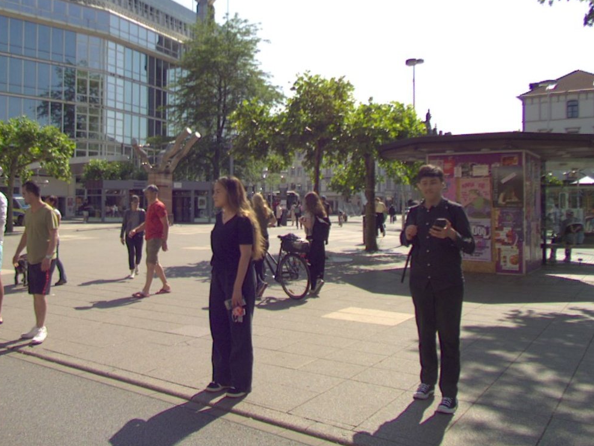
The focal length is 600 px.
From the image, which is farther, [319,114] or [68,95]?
[68,95]

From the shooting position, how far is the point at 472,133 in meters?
12.3

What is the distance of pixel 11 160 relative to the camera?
92.8 ft

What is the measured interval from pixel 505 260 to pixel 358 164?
26.9 ft

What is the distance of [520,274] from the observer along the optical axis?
13.1 meters

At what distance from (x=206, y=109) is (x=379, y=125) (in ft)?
158

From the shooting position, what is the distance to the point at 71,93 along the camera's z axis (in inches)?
2603

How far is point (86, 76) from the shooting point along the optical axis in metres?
67.2

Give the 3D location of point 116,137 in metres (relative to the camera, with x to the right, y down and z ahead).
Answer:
(-22.62, -10.41, 72.71)

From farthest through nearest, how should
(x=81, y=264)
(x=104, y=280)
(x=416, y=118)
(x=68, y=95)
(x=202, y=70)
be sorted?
(x=68, y=95), (x=202, y=70), (x=416, y=118), (x=81, y=264), (x=104, y=280)

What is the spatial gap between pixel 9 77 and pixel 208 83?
22.2m

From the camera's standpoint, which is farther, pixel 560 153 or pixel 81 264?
pixel 81 264

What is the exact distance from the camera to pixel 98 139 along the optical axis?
6849 cm

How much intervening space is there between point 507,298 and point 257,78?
51.5 meters

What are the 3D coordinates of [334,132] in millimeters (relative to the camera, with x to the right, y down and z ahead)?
(859, -2132, 14806)

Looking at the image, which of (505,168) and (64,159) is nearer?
(505,168)

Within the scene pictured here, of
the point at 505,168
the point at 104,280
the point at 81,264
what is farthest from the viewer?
the point at 81,264

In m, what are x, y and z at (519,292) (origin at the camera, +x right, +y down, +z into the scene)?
(3.64, 1.12, 10.92)

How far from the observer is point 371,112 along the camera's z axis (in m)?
15.6

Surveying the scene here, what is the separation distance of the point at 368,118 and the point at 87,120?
5841cm

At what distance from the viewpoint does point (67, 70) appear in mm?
65187

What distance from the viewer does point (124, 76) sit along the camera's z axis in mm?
72981

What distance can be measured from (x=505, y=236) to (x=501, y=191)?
88cm
